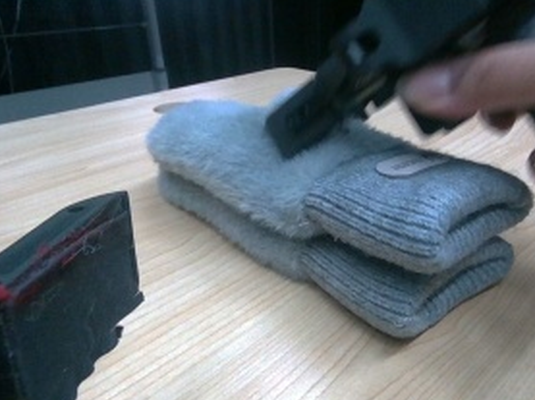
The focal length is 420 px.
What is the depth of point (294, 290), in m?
0.199
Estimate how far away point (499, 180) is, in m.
0.167
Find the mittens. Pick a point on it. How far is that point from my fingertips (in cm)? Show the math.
Where the fingertips would meet: at (337, 219), depth ≈ 11.2 cm
Mittens: at (277, 169), depth ≈ 19.9 cm
Forward = object depth - fingertip depth = 19.9 - 11.2 = 8.7 cm
Right of the fingertips ≈ -2.0 cm
Down from the fingertips ≈ -1.9 cm
Distance = √(forward² + right² + down²) = √(8.7² + (-2.0)² + (-1.9)²) = 9.1 cm
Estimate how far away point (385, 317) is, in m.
0.161
